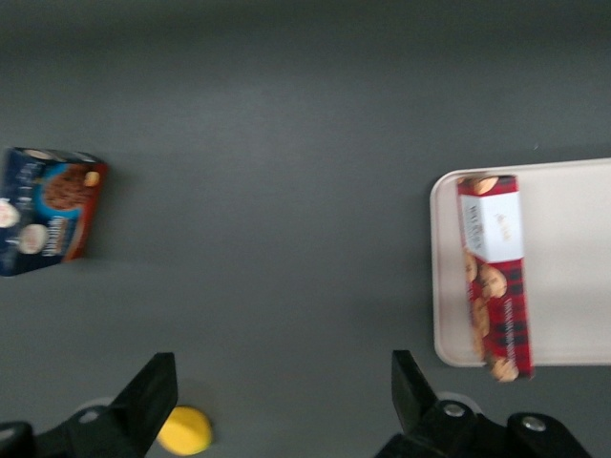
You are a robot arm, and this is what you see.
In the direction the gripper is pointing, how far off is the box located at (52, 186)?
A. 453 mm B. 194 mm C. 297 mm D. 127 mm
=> C
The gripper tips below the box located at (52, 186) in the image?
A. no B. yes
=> B
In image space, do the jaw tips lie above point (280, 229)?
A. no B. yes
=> A
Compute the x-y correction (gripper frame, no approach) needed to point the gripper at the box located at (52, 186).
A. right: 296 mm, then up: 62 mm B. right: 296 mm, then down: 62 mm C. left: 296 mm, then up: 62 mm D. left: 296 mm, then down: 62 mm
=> C
